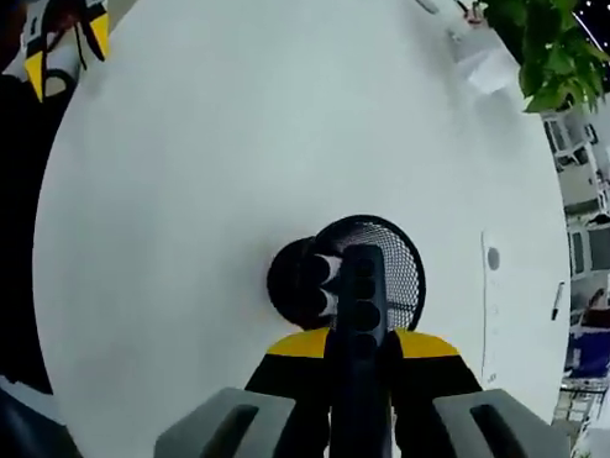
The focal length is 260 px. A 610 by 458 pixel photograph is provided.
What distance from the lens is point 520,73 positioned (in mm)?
278

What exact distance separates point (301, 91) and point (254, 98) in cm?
5.5

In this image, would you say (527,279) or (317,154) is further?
(527,279)

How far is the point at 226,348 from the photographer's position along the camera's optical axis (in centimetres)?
20.1

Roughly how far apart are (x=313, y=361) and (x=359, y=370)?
0.061ft

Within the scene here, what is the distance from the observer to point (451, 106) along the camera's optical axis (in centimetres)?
36.2

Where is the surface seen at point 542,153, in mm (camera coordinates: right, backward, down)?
(729, -533, -232)

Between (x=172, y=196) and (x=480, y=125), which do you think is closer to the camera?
(x=172, y=196)

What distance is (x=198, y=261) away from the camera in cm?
20.5

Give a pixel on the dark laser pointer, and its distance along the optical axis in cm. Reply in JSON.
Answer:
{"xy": [361, 320], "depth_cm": 10.6}

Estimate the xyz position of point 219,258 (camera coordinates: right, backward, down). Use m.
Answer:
(-0.073, -0.212, 0.025)

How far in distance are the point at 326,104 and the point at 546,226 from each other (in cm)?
63.4

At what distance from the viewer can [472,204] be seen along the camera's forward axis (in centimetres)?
33.5

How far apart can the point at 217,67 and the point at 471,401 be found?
12.61 inches

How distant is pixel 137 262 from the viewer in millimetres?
186

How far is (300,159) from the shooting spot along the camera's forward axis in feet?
0.822

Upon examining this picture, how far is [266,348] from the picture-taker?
212 mm

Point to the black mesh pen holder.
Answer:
[400,272]

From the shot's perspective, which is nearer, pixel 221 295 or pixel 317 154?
pixel 221 295
